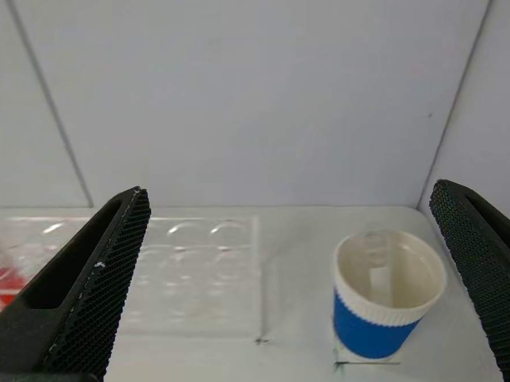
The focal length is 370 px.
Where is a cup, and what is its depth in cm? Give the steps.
Location: (389, 266)
Endpoints: (388, 355), (391, 231)
Size in the image = √((391 - 388)² + (355 - 231)²) = 124 px
True size ≈ 9.8 cm
Distance from the camera = focal length × true size / size in the image = 370 × 9.8 / 124 = 29.2 cm
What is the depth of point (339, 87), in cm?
35.7
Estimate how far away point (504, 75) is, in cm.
29.8
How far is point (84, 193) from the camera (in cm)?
44.4
